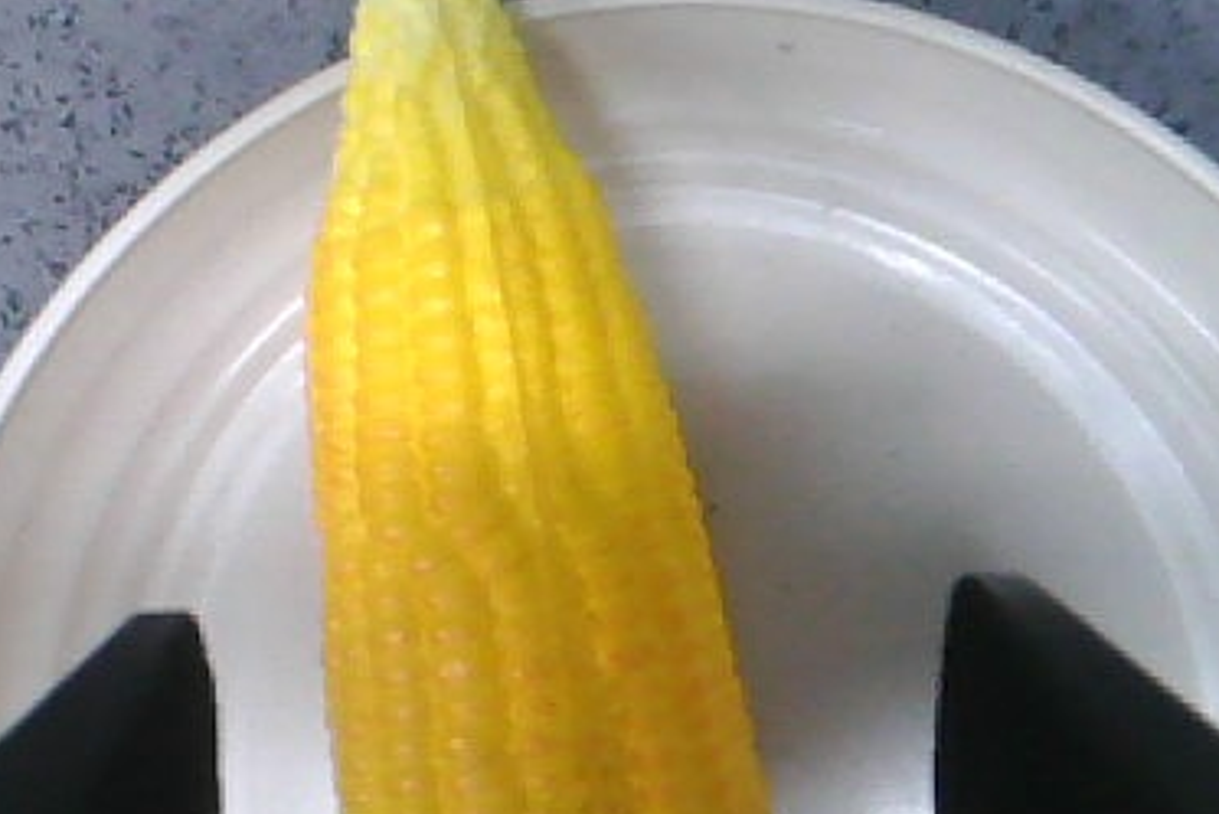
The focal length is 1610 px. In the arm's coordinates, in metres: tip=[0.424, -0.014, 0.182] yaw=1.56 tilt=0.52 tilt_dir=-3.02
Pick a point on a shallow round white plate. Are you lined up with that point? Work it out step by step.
Shallow round white plate: at (982, 328)
Going straight down, the gripper lands at: (595, 645)
Error right in the picture ≈ 0.050 m
Error up in the picture ≈ 0.039 m
Picture right, in the arm's axes = (cos(yaw), sin(yaw)) = (cos(1.56), sin(1.56)) = (0.011, 1.000)
Picture up, in the arm's axes = (-sin(yaw), cos(yaw)) = (-1.000, 0.011)
Move = error right · picture right + error up · picture up = 0.050 · (0.011, 1.000) + 0.039 · (-1.000, 0.011) = (-0.038, 0.050) m
Target = tip + move = (0.424, -0.014) + (-0.038, 0.050) = (0.386, 0.036) m
Distance to move = √((-0.038)² + 0.050²) = 0.063 m
Lined up (within 0.02 m)? 0.063 ≥ 0.02, so no
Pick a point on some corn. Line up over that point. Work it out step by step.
Corn: at (553, 789)
Going straight down, the gripper lands at: (595, 645)
Error right in the picture ≈ -0.005 m
Error up in the picture ≈ -0.014 m
Picture right, in the arm's axes = (cos(yaw), sin(yaw)) = (cos(1.56), sin(1.56)) = (0.011, 1.000)
Picture up, in the arm's axes = (-sin(yaw), cos(yaw)) = (-1.000, 0.011)
Move = error right · picture right + error up · picture up = -0.005 · (0.011, 1.000) + (-0.014) · (-1.000, 0.011) = (0.014, -0.005) m
Target = tip + move = (0.424, -0.014) + (0.014, -0.005) = (0.438, -0.019) m
Distance to move = √(0.014² + (-0.005)²) = 0.015 m
Lined up before moving (within 0.02 m)? 0.015 < 0.02, so yes
